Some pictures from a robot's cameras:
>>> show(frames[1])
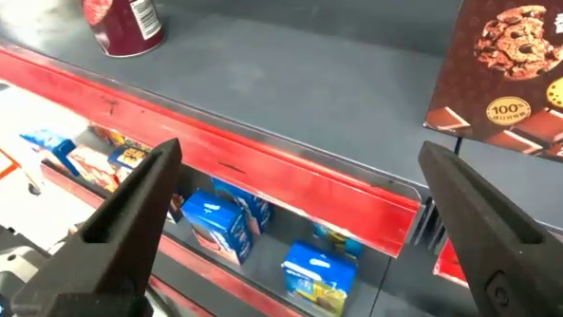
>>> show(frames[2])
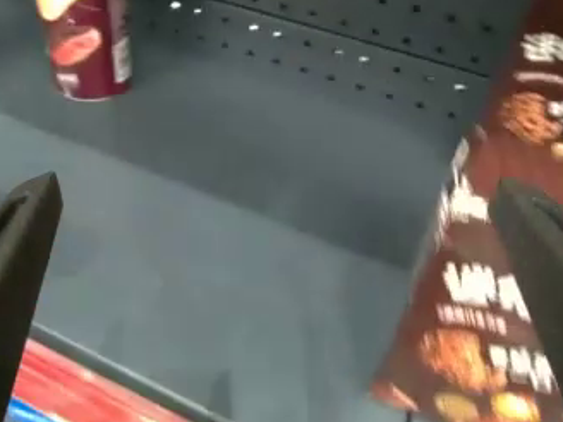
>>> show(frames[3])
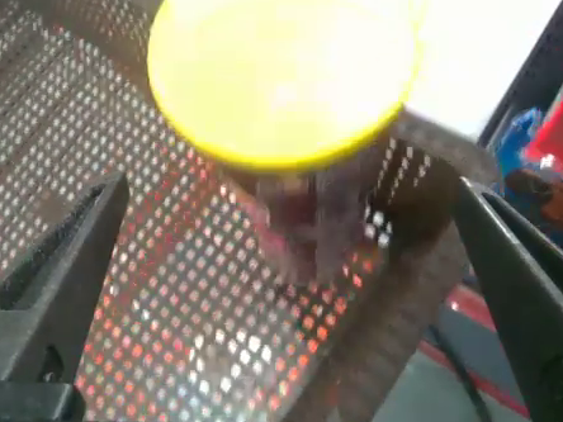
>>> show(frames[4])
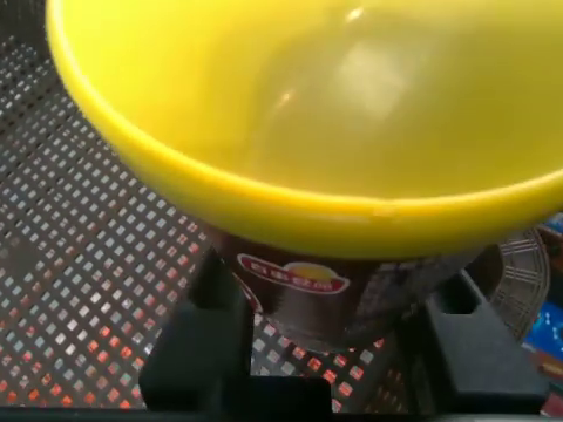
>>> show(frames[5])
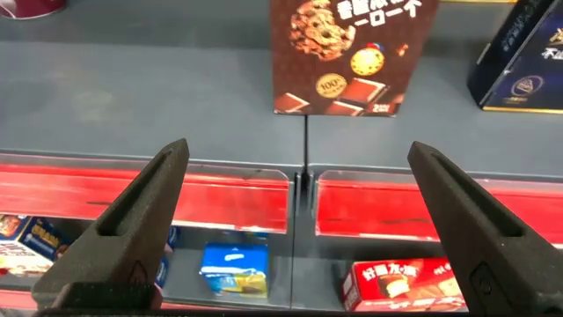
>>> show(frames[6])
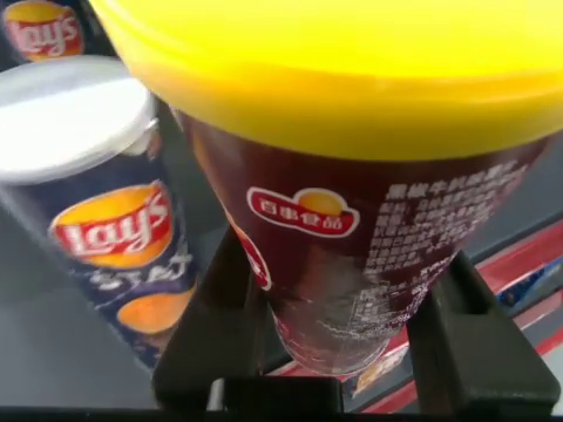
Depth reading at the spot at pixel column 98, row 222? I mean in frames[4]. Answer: 29.1 cm
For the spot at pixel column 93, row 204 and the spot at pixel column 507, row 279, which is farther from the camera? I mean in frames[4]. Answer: the spot at pixel column 93, row 204
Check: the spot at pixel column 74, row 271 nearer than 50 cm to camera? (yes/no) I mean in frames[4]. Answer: yes
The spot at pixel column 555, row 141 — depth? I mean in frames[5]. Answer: 19.5 cm
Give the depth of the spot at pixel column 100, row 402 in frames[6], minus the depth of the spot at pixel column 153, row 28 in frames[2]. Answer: -24.5 cm
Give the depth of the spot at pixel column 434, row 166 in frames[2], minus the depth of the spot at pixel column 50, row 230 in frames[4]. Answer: 13.0 cm
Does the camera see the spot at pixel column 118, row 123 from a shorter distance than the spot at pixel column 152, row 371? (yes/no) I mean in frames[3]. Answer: no
